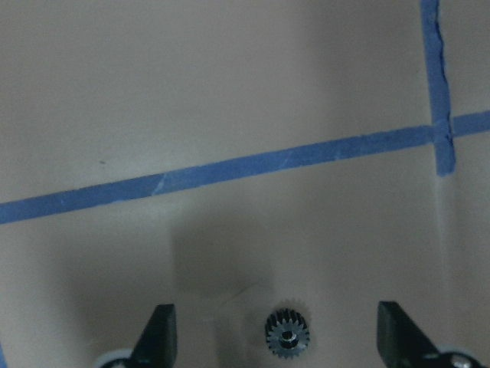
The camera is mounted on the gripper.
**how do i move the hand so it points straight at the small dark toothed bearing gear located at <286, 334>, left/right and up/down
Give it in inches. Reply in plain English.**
The move is 0.3 inches to the right and 0.8 inches down.

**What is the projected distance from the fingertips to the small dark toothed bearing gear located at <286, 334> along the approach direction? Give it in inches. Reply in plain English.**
Roughly 0.7 inches ahead of the tips.

